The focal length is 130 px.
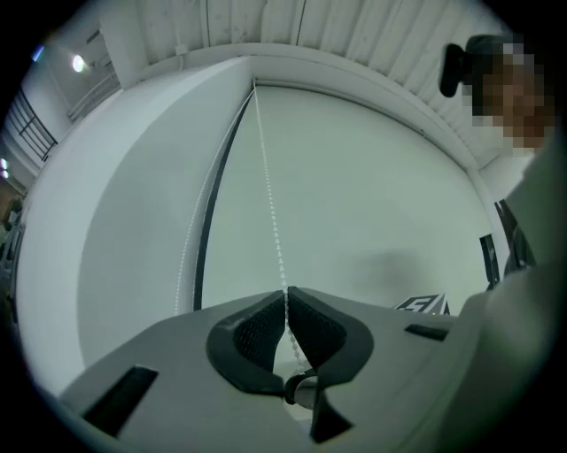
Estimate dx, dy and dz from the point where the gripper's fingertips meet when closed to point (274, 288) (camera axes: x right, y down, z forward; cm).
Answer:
(-2.3, 6.8, 12.8)

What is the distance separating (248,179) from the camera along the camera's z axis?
32.7 centimetres

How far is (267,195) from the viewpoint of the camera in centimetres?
31.3

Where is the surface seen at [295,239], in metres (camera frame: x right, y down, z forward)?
(0.028, 0.030, 0.279)

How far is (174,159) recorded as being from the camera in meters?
0.18

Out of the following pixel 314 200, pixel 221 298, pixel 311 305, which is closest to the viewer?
pixel 311 305

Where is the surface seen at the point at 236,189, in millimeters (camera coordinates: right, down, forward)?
(-113, -87, 312)

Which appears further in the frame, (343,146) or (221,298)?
(343,146)

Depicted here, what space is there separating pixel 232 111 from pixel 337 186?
475 millimetres

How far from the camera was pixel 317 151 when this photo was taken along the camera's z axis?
39.3 cm

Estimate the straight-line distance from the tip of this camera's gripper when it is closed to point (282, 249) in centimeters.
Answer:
15.9

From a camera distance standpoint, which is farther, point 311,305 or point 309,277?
point 309,277

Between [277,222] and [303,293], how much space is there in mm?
207

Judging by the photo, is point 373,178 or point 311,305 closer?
point 311,305

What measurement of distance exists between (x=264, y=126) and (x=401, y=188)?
0.56 metres

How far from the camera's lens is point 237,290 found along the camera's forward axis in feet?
0.76

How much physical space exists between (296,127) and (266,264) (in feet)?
1.62

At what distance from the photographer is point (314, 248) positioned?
27.5 centimetres

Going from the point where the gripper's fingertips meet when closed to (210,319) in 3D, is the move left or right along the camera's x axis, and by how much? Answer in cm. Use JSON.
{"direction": "left", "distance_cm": 4.5}

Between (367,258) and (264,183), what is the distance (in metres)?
0.31

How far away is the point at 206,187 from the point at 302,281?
12.19 inches

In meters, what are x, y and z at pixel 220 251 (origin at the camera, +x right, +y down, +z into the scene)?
(-0.126, 0.054, 0.255)

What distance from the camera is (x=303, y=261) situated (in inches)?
10.35

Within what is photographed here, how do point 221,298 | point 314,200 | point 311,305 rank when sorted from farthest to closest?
point 314,200, point 221,298, point 311,305

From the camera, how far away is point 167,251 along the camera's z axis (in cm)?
17.7

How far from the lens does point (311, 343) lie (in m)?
0.07

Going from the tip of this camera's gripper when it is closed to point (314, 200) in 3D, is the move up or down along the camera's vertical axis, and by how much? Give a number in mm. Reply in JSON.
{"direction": "up", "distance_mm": 115}
